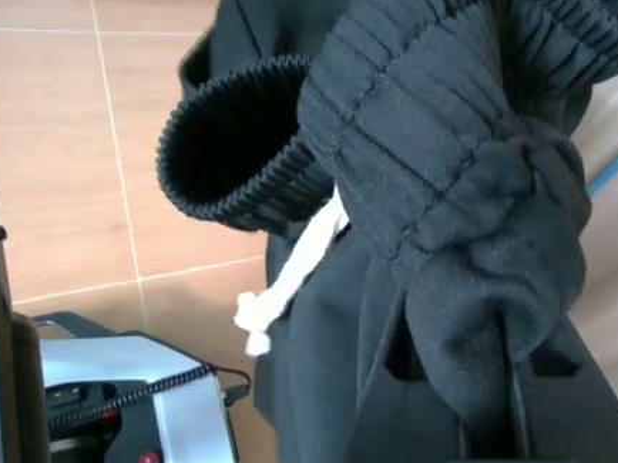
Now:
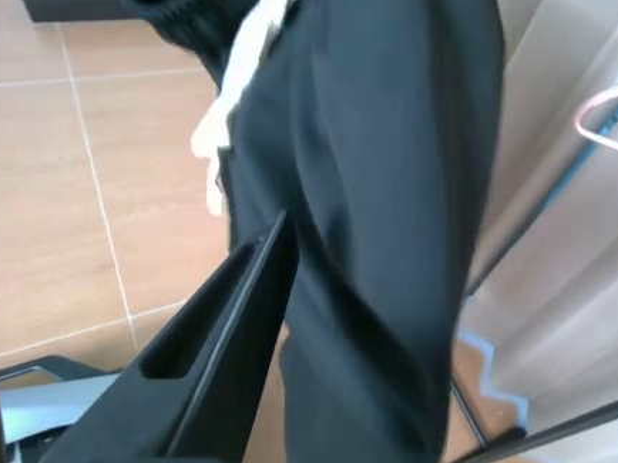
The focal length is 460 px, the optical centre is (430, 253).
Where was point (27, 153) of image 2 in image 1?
[48, 102]
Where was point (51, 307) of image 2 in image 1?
[63, 261]
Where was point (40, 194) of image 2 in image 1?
[59, 146]
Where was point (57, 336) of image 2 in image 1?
[68, 291]
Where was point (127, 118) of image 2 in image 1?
[150, 78]
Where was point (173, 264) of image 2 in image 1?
[185, 230]
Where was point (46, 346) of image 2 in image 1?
[57, 300]
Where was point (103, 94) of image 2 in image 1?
[127, 50]
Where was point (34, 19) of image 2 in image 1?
out of view
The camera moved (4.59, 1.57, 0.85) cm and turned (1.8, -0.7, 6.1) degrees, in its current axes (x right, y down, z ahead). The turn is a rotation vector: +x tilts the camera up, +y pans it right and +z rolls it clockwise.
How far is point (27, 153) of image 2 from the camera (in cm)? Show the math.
In image 1: (48, 102)
Lens distortion: too large to triangulate
Estimated depth ≈ 118.3 cm
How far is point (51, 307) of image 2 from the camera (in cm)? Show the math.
In image 1: (63, 261)
Lens distortion: small
Without the rotation = (63, 261) rotated by (-1.8, 0.7, -6.1) degrees = (75, 314)
Parallax in x = 75 - 51 = 24 px
Pixels from centre = 75 - 430 = -355 px
Depth = (focal length · move right - pixels from centre · move ahead) / parallax = (460 · 4.59 - (-355) · 0.85) / 24 = (2111.4 - (-301.75)) / 24 = 2413.15 / 24 = 100.5 cm
